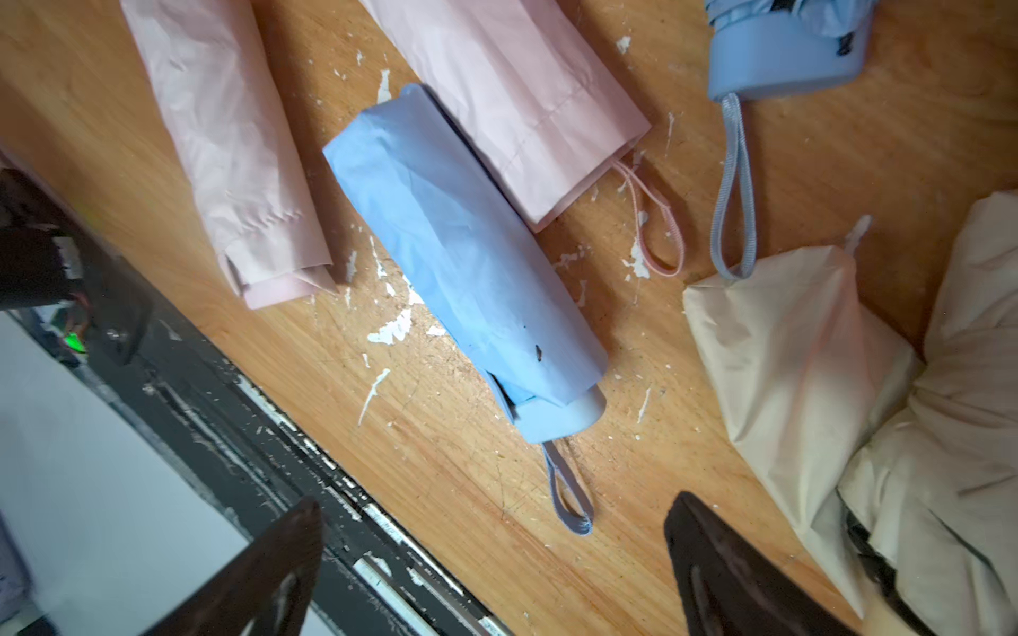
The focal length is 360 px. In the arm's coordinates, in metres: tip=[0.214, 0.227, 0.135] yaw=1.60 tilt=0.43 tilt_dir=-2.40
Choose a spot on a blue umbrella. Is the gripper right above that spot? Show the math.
Blue umbrella: pixel (555, 409)
Spot straight below the gripper: (545, 405)
Error right in the picture: about 0.005 m
Error up in the picture: about -0.001 m
Picture right, in the arm's axes = (cos(yaw), sin(yaw)) = (cos(1.60), sin(1.60)) = (-0.029, 1.000)
Picture up, in the arm's axes = (-sin(yaw), cos(yaw)) = (-1.000, -0.029)
Move = error right * picture right + error up * picture up = 0.005 * (-0.029, 1.000) + (-0.001) * (-1.000, -0.029) = (0.001, 0.005) m
Goal = tip + move = (0.214, 0.227) + (0.001, 0.005) = (0.215, 0.232) m
Length of the move = sqrt(0.001^2 + 0.005^2) = 0.005 m
Lined up (within 0.02 m)? 0.005 < 0.02, so yes
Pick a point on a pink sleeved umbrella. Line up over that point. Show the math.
Pink sleeved umbrella: pixel (512, 93)
Spot straight below the gripper: (545, 405)
Error right in the picture: about -0.018 m
Error up in the picture: about 0.130 m
Picture right, in the arm's axes = (cos(yaw), sin(yaw)) = (cos(1.60), sin(1.60)) = (-0.029, 1.000)
Picture up, in the arm's axes = (-sin(yaw), cos(yaw)) = (-1.000, -0.029)
Move = error right * picture right + error up * picture up = -0.018 * (-0.029, 1.000) + 0.130 * (-1.000, -0.029) = (-0.129, -0.022) m
Goal = tip + move = (0.214, 0.227) + (-0.129, -0.022) = (0.085, 0.205) m
Length of the move = sqrt((-0.129)^2 + (-0.022)^2) = 0.131 m
Lined up to begin with (within 0.02 m)? 0.131 >= 0.02, so no
